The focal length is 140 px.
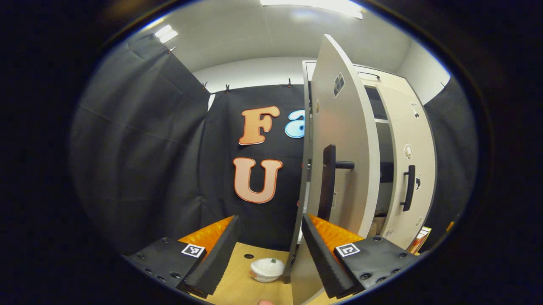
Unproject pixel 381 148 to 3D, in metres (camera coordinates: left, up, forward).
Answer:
(-0.559, 0.027, 0.519)

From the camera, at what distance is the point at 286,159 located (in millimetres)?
872

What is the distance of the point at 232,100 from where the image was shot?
1.00 metres

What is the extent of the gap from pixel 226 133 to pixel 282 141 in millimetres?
423

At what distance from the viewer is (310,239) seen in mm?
97

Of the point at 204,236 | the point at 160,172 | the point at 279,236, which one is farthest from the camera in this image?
the point at 279,236

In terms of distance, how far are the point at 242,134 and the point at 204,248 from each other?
36.07 inches

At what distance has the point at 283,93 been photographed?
3.176 ft

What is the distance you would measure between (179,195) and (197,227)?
0.30 m

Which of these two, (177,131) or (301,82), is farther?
(301,82)

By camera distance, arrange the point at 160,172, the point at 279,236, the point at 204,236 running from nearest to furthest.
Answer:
1. the point at 204,236
2. the point at 160,172
3. the point at 279,236

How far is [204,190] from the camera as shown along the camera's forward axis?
2.701ft

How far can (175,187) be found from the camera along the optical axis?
66.4 cm

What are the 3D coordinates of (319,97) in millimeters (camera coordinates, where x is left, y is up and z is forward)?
(-144, 188, 355)

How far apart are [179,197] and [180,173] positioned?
17.7 cm

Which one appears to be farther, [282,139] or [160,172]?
[282,139]

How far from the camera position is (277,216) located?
2.704 feet

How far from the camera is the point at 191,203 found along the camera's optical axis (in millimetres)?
735

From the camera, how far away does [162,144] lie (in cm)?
56.5

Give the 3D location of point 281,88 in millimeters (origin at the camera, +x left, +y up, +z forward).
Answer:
(-86, 592, 982)

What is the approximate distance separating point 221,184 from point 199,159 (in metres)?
0.26

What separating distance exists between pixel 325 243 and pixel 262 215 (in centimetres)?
86.6
